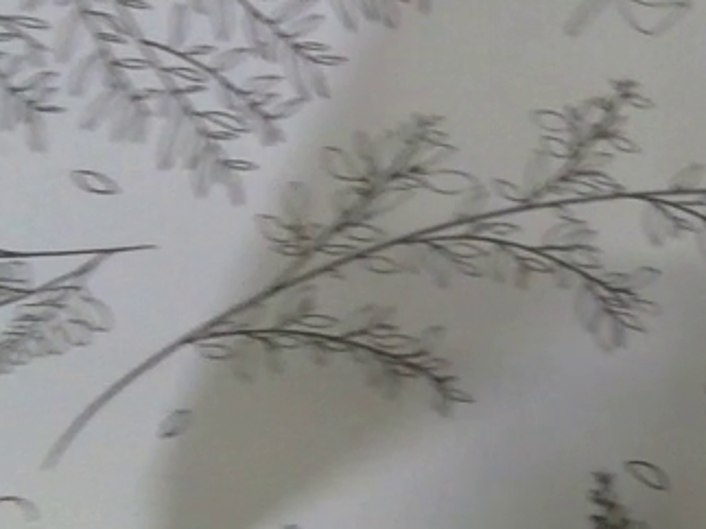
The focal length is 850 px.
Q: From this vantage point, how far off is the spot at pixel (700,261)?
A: 10 cm.
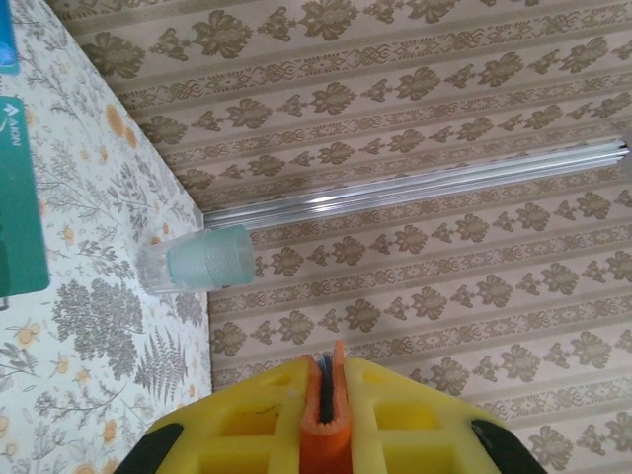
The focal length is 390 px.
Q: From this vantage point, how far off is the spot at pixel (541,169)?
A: 85 cm.
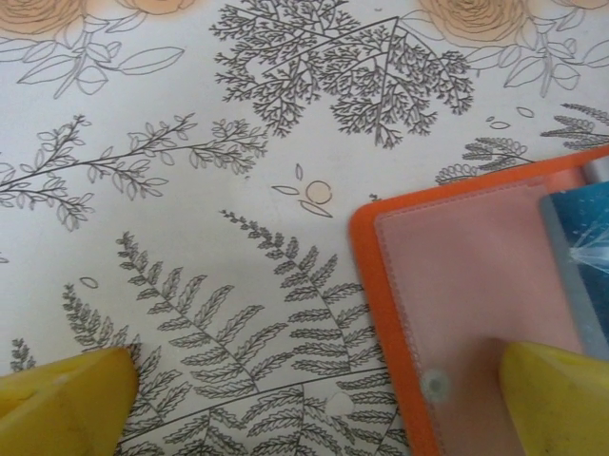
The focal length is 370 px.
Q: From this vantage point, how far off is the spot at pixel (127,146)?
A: 11 cm.
